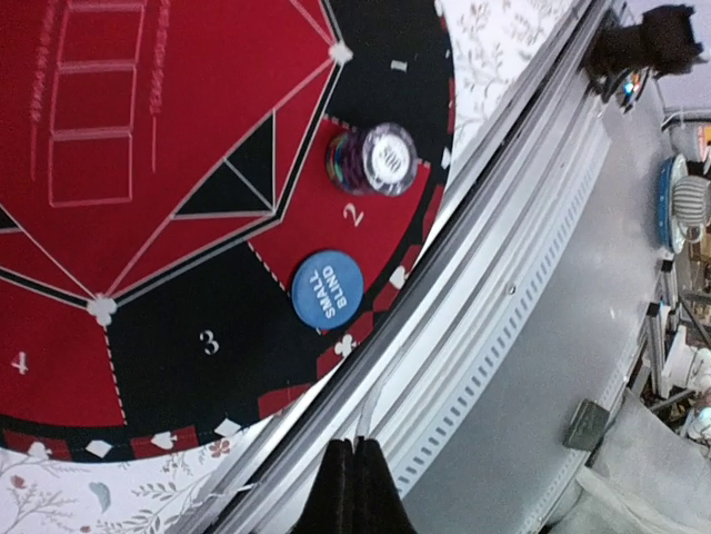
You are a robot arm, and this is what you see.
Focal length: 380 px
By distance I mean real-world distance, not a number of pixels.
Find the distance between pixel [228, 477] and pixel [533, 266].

About 32.0 cm.

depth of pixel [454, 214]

About 29.2 cm.

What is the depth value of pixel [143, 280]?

About 18.0 cm.

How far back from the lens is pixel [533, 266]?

About 33.9 cm.

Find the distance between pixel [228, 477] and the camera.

About 22.0 cm.

